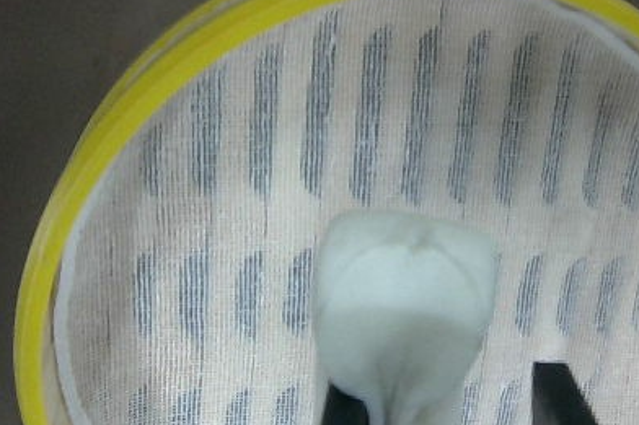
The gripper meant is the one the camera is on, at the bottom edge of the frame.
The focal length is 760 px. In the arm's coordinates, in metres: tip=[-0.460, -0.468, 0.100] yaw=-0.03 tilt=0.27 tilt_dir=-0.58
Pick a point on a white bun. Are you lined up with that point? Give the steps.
White bun: at (406, 289)
Going straight down, the gripper lands at: (442, 400)
Gap right in the image ≈ -0.005 m
Gap up in the image ≈ 0.020 m
Image right, in the arm's axes = (cos(yaw), sin(yaw)) = (cos(-0.03), sin(-0.03)) = (1.000, -0.030)
Image up, in the arm's axes = (-sin(yaw), cos(yaw)) = (0.030, 1.000)
Move = gap right · image right + gap up · image up = -0.005 · (1.000, -0.030) + 0.020 · (0.030, 1.000) = (-0.004, 0.020) m
Goal = tip + move = (-0.460, -0.468) + (-0.004, 0.020) = (-0.464, -0.448) m
Distance to move = √((-0.004)² + 0.020²) = 0.02040 m
Lined up (within 0.02 m)? 0.02040 ≥ 0.02, so no
